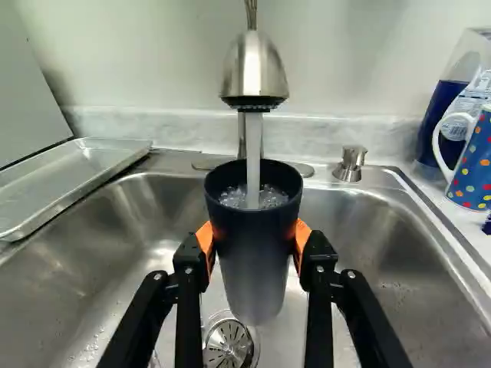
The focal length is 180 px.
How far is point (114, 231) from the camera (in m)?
0.35
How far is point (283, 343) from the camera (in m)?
0.31
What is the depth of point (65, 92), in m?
0.46
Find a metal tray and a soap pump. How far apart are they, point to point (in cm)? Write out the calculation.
Metal tray: at (68, 180), depth ~ 35.0 cm
Soap pump: at (350, 162), depth ~ 32.9 cm
Difference across the image ~ 54.2 cm
Depth difference = 35.0 - 32.9 = 2.1 cm
Distance = sqrt(difference across the image**2 + depth difference**2) = sqrt(54.2**2 + 2.1**2) = 54.2 cm
